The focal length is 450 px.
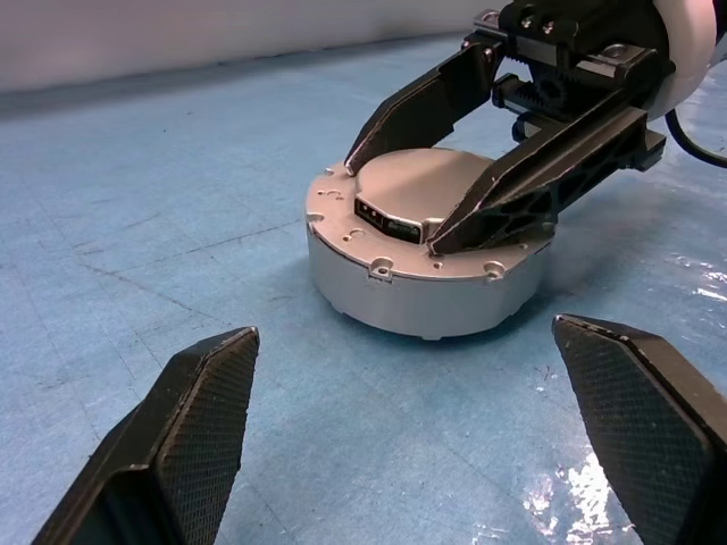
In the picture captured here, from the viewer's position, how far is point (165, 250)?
0.669 feet

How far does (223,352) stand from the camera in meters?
0.086

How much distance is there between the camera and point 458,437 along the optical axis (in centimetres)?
12.5

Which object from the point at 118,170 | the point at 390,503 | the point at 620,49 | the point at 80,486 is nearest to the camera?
the point at 80,486

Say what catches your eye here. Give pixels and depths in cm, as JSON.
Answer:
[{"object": "motor housing", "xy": [423, 287], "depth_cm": 13.5}]

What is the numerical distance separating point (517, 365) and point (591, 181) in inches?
2.46

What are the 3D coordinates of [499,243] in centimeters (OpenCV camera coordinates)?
(4.4, -1.0, 14.7)

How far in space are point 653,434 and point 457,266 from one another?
0.247 ft

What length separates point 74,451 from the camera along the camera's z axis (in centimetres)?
12.1

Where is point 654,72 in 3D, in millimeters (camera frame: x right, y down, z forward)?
(89, -63, 136)

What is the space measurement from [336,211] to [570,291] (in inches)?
3.86

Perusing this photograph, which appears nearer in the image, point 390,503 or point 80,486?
point 80,486

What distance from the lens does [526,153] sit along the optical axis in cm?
13.1

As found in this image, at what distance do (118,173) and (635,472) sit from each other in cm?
29.6

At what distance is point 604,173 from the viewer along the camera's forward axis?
139 mm

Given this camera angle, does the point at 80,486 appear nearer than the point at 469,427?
Yes

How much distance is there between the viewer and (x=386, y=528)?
0.105m

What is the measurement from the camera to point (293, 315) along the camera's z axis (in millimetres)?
167
